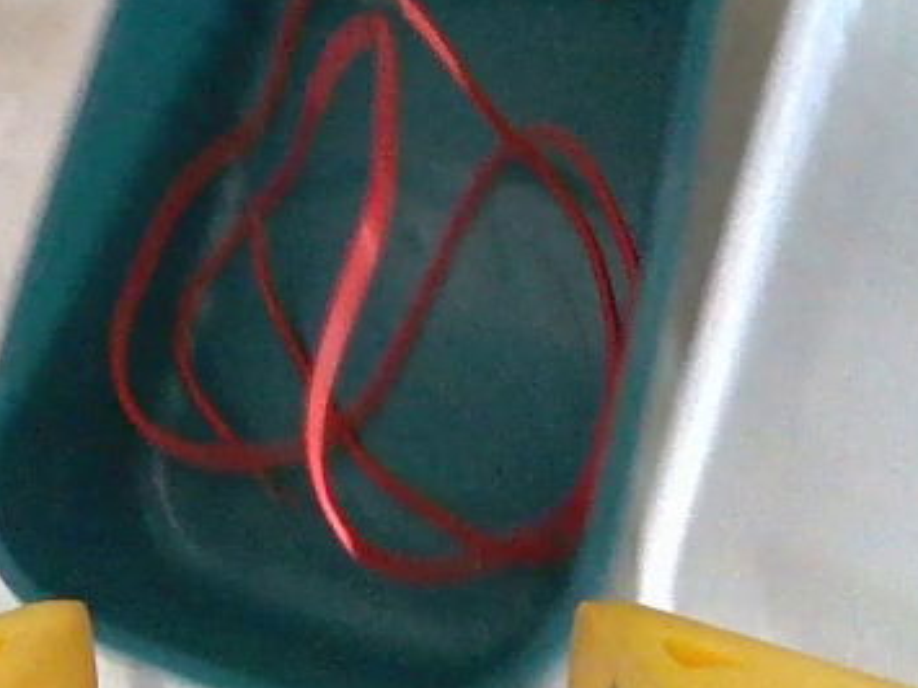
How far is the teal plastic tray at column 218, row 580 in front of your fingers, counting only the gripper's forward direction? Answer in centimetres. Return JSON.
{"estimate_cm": 15.2}
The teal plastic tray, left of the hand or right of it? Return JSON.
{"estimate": "left"}
